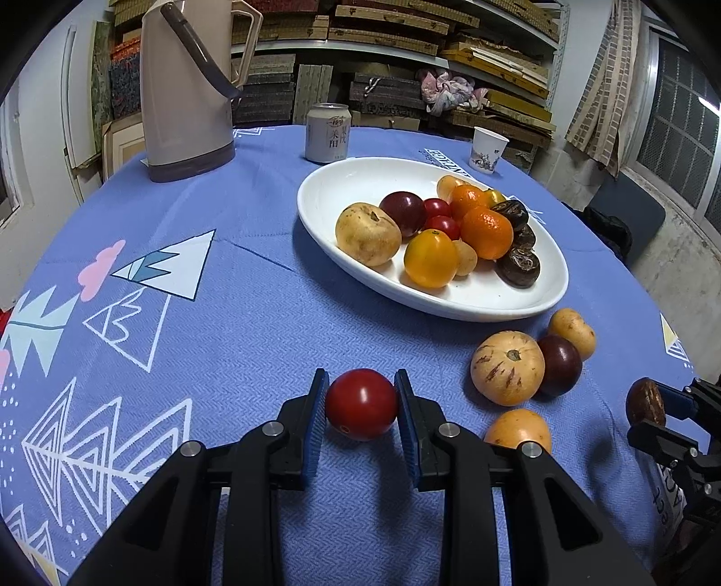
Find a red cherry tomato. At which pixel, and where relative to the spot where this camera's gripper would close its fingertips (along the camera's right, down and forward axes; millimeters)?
(361, 404), offset (0, 2, -31)

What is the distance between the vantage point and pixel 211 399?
0.127 meters

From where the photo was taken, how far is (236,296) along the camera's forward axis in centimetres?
17.8

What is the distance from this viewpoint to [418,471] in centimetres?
6.6

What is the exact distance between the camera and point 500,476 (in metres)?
0.064

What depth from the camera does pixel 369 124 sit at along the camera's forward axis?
3.816 feet

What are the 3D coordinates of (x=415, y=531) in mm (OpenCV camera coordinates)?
(25, 104, 95)

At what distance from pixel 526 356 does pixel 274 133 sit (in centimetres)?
56.6

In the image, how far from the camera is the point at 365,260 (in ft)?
0.589

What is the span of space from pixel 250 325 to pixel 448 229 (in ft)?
0.534

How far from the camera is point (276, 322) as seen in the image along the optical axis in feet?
0.550

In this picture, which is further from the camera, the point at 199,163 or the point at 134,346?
the point at 199,163

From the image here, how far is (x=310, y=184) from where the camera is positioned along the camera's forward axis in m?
0.229

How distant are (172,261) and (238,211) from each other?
3.51 inches

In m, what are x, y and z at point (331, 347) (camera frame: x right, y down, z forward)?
(-0.018, 0.024, 0.161)

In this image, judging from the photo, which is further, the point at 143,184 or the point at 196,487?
the point at 143,184

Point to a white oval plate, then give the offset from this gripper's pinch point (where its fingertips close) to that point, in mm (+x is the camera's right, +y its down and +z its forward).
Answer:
(342, 180), offset (-20, -168, 140)

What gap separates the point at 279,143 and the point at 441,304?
44.2 centimetres

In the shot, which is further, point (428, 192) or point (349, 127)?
point (349, 127)
